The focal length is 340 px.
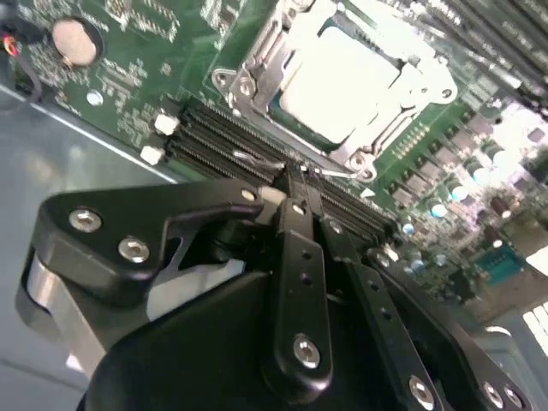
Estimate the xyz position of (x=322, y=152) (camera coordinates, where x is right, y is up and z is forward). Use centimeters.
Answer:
(2.7, 2.7, 18.1)

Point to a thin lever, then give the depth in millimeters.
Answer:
(242,155), 189 millimeters

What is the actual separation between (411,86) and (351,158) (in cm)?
4.4

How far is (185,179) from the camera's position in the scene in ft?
0.659

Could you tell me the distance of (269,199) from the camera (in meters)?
0.125

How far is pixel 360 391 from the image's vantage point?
6.7 centimetres

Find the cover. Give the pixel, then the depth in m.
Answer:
(257, 74), 0.159 m

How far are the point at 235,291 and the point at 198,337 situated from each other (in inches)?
0.66

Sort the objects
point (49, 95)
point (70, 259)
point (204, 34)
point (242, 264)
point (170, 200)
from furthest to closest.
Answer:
point (49, 95) → point (204, 34) → point (242, 264) → point (170, 200) → point (70, 259)

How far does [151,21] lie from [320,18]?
77 mm

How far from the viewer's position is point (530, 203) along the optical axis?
0.633 feet

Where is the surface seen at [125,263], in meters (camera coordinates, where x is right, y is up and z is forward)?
(-0.029, -0.012, 0.066)

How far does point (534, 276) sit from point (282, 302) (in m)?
0.199

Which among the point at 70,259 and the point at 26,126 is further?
the point at 26,126

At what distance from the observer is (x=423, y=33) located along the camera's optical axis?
14.7cm

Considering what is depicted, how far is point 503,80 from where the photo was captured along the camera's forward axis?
15.5 cm

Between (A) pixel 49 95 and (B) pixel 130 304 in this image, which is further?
(A) pixel 49 95

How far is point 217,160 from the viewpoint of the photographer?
0.192 m

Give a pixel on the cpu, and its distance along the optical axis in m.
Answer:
[342,79], 0.155 m

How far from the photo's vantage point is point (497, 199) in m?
0.191
